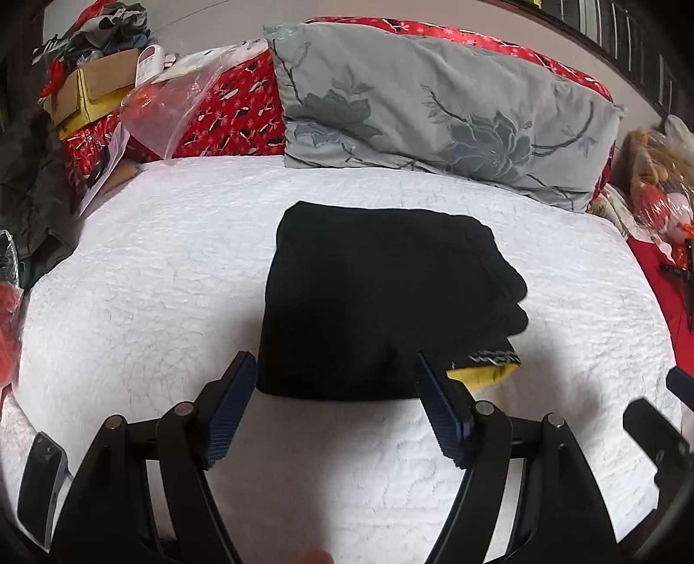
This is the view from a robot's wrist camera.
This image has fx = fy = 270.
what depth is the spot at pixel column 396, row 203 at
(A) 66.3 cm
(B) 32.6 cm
(B) 32.6 cm

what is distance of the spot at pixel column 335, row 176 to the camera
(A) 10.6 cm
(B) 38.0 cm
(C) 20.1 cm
(B) 38.0 cm

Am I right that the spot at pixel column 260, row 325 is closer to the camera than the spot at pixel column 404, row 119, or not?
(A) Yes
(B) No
(A) Yes

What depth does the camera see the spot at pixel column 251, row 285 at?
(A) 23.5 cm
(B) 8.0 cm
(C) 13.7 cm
(A) 23.5 cm

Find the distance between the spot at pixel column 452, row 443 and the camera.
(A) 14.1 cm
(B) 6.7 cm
(B) 6.7 cm

